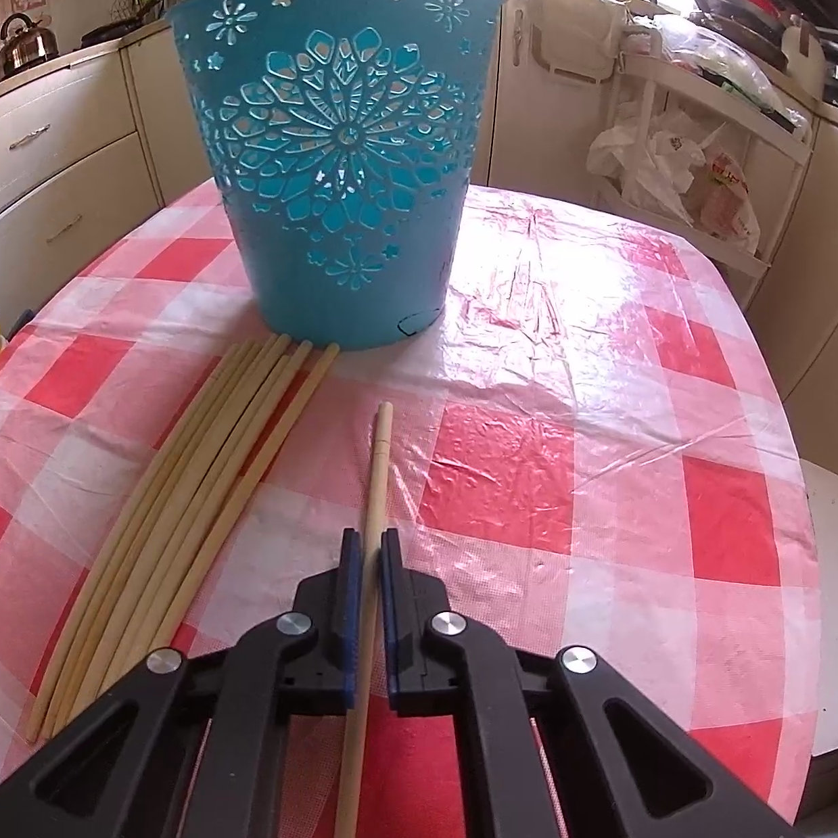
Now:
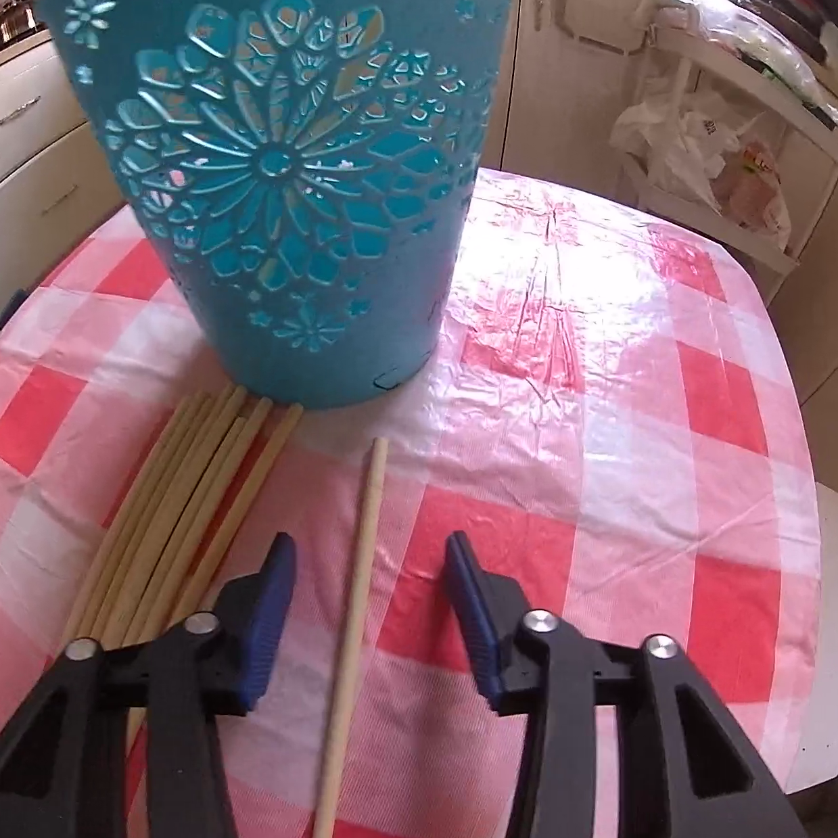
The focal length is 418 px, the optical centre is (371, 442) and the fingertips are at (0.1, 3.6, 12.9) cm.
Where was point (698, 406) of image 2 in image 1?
[667, 351]
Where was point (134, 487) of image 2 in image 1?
[186, 413]
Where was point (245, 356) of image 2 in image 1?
[294, 301]
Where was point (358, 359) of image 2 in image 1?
[387, 301]
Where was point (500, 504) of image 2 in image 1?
[508, 413]
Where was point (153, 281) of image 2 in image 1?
[193, 267]
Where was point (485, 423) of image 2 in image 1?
[489, 358]
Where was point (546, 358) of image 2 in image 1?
[534, 316]
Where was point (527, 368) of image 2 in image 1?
[519, 323]
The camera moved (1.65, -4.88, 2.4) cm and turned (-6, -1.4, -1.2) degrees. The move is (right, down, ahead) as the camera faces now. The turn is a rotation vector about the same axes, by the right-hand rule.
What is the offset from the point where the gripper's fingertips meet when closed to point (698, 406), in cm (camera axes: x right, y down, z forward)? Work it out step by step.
Same point in image 1: (667, 351)
Lens distortion: too large to triangulate
Depth: about 15.0 cm
Right of the camera: about 15.3 cm
Down from the camera: about -1.7 cm
Offset = (right, down, depth) - fingertips = (15.3, -1.7, 15.0) - (0.1, 3.6, 12.9) = (15.2, -5.3, 2.1) cm
Is that point where the fingertips would close? no
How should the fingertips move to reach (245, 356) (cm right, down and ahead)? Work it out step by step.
Same point in image 1: (294, 301)
Lens distortion: small
Without the rotation = (294, 301) rotated by (6, 1.4, 1.2) degrees = (305, 249)
Disparity in y = 249 - 356 = -107 px
Pixels from centre = 249 - 442 = -193 px
Depth = (focal length * move down - pixels from centre * move ahead) / disparity = (418 * (-4.88) - (-193) * 2.4) / (-107) = (-2039.84 - (-463.2)) / (-107) = -1576.64 / (-107) = 14.7 cm
Right of the camera: about -4.7 cm
Down from the camera: about -3.2 cm
Offset = (right, down, depth) - fingertips = (-4.7, -3.2, 14.7) - (0.1, 3.6, 12.9) = (-4.8, -6.8, 1.8) cm
Is that point where the fingertips would close? no
